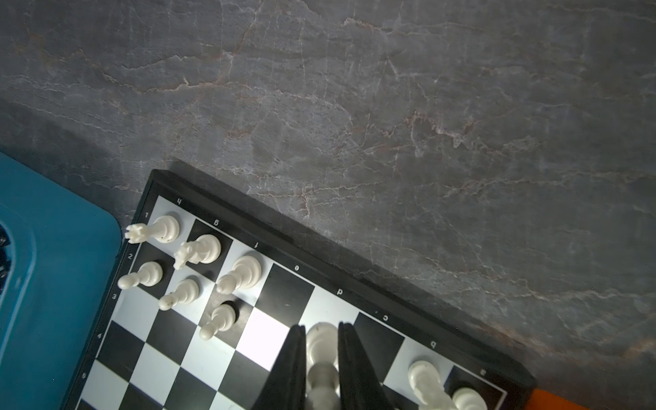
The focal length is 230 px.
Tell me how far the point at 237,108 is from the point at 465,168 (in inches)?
6.59

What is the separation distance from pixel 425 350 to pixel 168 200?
0.195m

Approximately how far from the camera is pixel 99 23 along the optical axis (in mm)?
190

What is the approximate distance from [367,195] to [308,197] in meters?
0.042

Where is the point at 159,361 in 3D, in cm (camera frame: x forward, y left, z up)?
(16.6, 11.7, -10.7)

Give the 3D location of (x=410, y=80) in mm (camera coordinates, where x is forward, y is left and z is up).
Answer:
(157, -61, 79)

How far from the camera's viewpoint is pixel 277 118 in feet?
0.558

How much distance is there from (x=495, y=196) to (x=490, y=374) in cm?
10.2

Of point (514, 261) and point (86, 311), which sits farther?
point (86, 311)

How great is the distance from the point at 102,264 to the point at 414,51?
0.272 m

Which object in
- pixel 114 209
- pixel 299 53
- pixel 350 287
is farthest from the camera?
pixel 114 209

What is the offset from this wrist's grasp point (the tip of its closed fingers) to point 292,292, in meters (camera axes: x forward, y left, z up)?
(0.058, 0.018, -0.004)

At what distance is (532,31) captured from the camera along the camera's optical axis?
14.7 cm

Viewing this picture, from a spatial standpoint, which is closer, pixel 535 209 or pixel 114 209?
pixel 535 209

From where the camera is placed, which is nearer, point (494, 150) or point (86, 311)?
point (494, 150)

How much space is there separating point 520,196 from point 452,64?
93mm

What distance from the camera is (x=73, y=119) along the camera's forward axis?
19.4 cm

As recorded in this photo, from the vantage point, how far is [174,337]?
164 millimetres

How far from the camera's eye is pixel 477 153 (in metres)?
0.152

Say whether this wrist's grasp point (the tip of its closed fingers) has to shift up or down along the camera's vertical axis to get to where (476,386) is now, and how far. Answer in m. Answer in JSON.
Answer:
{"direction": "down", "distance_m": 0.052}

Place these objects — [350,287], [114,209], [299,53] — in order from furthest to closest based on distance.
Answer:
[114,209]
[299,53]
[350,287]

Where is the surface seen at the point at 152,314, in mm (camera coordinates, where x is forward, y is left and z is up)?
(166, 122, -75)

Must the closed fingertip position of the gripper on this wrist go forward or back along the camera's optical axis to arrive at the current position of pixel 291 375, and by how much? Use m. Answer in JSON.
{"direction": "back", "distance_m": 0.029}

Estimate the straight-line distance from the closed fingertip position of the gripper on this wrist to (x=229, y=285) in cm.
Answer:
5.9

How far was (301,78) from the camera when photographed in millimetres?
167

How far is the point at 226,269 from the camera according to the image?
0.158 metres

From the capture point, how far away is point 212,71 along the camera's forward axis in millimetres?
177
